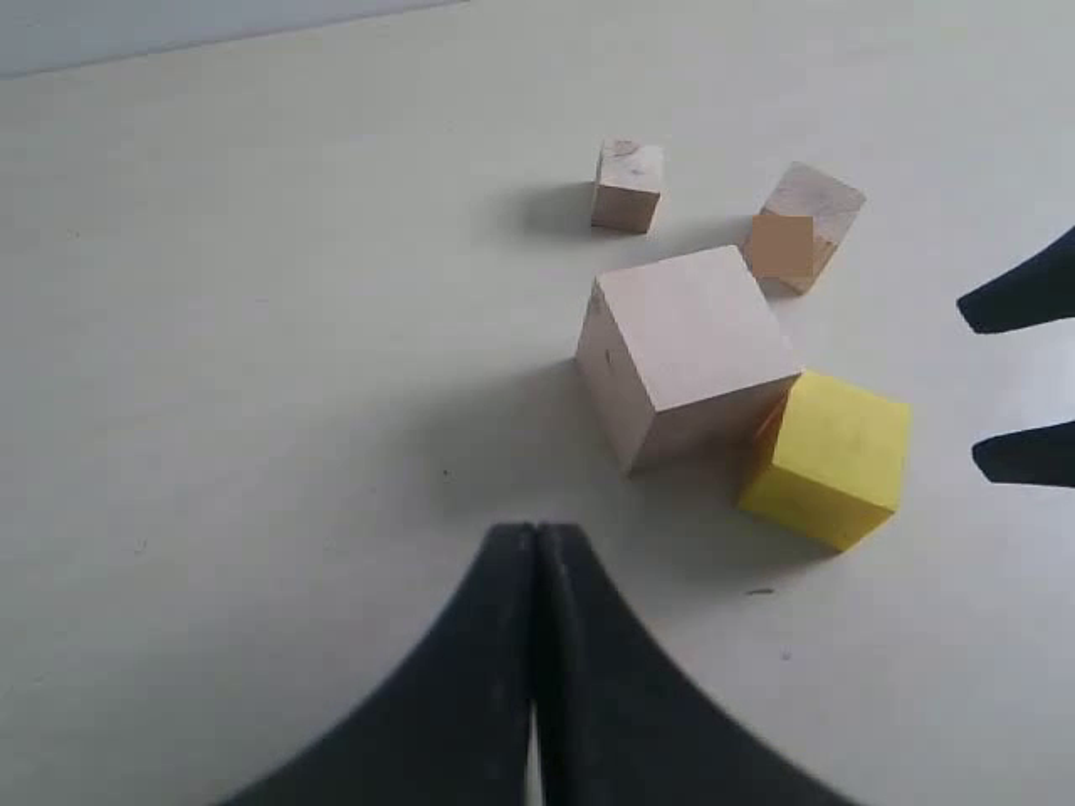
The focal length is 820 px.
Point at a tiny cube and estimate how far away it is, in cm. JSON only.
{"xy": [629, 183], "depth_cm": 49.9}
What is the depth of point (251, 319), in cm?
47.3
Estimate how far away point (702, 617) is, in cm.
40.9
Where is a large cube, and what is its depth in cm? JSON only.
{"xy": [684, 360], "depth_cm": 39.0}
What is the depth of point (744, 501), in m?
0.431
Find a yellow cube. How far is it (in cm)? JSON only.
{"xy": [830, 449], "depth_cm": 39.7}
